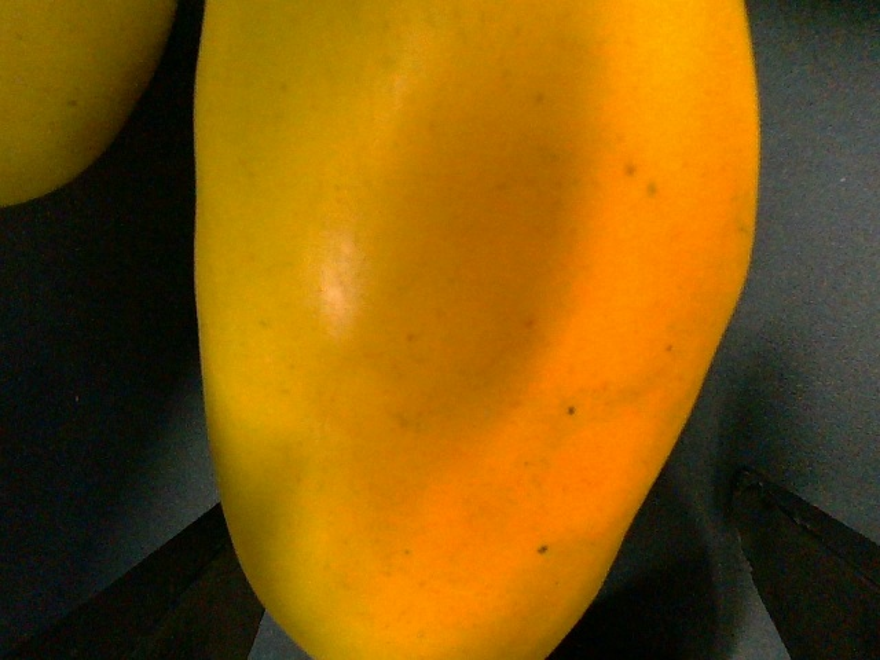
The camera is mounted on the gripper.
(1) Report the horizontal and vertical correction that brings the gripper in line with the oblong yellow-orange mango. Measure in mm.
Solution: Needs 5 millimetres left and 45 millimetres up to point at the oblong yellow-orange mango.
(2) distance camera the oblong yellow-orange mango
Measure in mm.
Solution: 50 millimetres, roughly.
